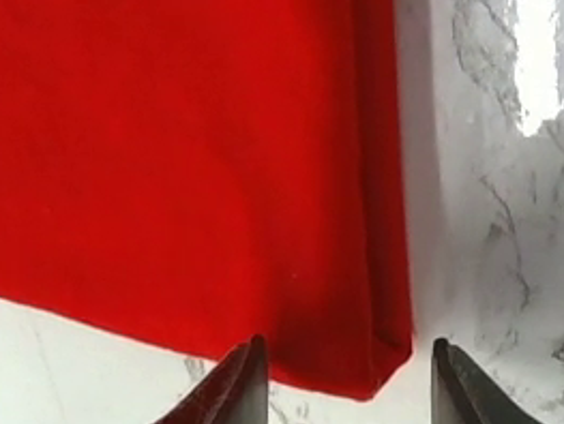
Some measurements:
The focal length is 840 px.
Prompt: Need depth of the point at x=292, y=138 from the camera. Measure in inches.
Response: 5.9

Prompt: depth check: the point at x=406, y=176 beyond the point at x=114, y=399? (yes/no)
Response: no

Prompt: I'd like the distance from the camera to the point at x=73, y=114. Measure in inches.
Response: 7.1

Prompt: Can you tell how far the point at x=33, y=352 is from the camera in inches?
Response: 9.8

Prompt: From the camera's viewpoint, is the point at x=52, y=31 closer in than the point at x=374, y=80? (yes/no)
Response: no

